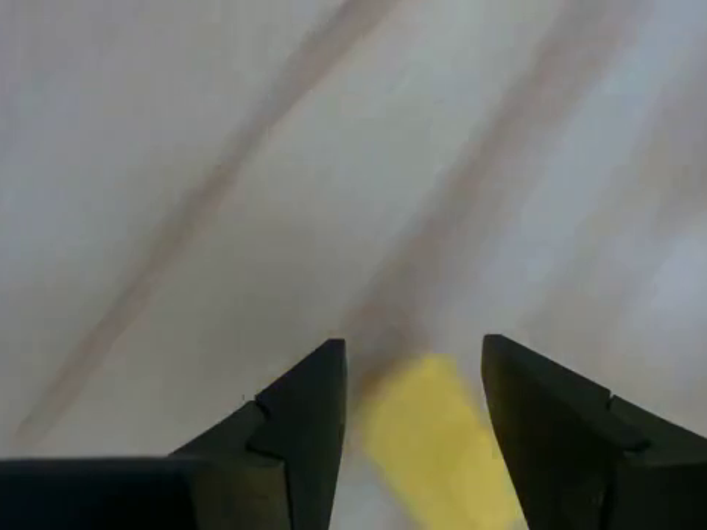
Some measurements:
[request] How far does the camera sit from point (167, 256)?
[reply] 0.108 m.
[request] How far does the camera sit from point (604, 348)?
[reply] 0.149 m.
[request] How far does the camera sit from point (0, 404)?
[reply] 0.100 m.
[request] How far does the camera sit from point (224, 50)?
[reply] 0.107 m.
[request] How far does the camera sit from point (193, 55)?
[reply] 0.106 m.
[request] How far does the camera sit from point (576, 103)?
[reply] 0.138 m.
